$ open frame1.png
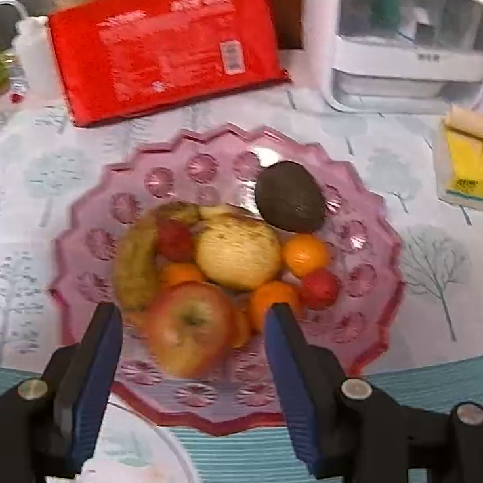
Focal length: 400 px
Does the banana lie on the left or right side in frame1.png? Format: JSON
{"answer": "left"}
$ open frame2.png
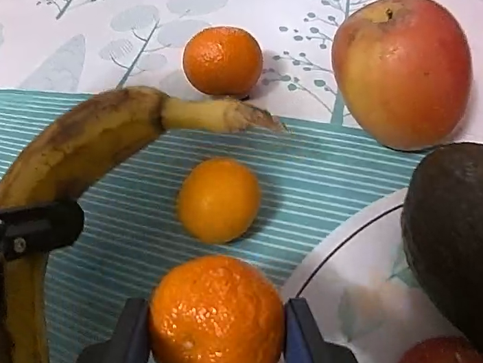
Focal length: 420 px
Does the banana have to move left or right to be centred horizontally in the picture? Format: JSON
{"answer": "right"}
